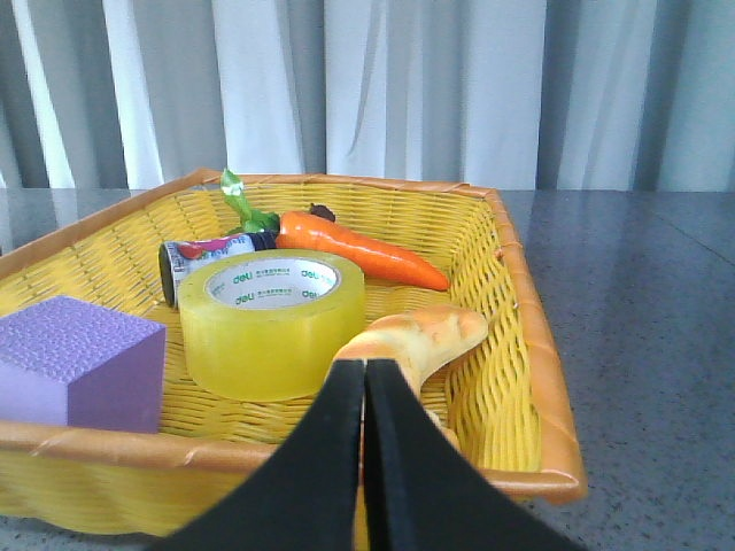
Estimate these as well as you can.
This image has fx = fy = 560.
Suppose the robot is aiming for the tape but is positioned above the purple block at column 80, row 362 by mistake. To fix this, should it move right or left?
right
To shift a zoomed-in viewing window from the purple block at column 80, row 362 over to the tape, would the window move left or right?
right
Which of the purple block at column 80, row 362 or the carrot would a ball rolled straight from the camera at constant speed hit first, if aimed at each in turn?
the purple block
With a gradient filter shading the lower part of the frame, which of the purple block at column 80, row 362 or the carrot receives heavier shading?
the purple block
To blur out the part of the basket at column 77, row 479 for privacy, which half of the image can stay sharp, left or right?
right
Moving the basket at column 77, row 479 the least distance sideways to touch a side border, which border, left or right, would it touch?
left
